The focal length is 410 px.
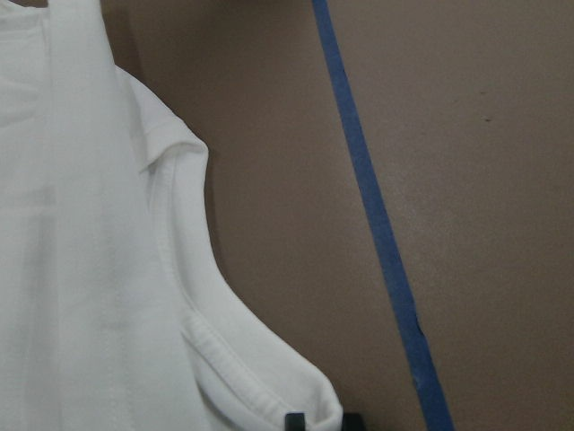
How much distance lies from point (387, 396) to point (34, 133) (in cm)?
23.4

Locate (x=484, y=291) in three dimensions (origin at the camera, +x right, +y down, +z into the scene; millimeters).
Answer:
(84, 33, 178)

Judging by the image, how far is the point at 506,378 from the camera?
0.521 ft

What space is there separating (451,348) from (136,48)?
0.262 metres

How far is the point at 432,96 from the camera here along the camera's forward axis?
0.237 metres

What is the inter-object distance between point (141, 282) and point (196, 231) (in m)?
0.036

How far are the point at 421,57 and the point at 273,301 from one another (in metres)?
0.178

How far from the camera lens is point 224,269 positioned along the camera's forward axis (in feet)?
0.632

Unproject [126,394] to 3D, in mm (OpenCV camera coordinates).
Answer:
(-63, 70, 160)

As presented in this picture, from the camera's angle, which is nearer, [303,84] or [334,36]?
[303,84]

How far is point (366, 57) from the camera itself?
25.9 centimetres

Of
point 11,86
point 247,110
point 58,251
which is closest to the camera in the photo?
point 58,251

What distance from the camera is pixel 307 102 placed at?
24.2cm

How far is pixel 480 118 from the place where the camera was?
228mm

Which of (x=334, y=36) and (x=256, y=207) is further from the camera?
(x=334, y=36)

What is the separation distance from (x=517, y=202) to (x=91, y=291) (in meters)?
0.202

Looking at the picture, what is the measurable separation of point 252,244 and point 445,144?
0.377ft

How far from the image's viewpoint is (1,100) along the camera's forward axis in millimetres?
261

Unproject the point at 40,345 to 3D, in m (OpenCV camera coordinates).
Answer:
(-0.106, 0.056, 0.177)

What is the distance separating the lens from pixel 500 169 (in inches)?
8.27

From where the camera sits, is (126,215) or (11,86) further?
(11,86)

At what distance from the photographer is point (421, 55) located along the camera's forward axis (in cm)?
25.7

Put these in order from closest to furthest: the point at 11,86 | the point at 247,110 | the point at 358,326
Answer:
the point at 358,326
the point at 247,110
the point at 11,86
